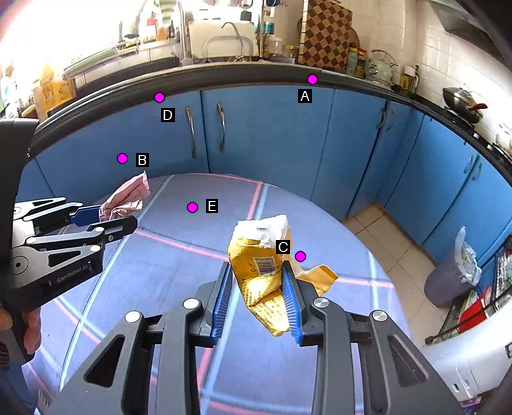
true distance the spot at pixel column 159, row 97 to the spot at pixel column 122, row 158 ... 0.138 meters
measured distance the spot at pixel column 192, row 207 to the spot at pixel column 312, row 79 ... 0.425 meters
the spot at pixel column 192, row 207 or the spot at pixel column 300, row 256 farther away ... The spot at pixel column 192, row 207
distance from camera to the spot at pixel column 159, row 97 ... 0.275 meters
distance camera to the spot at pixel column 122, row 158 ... 0.307 meters
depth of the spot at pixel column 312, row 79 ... 0.394 meters
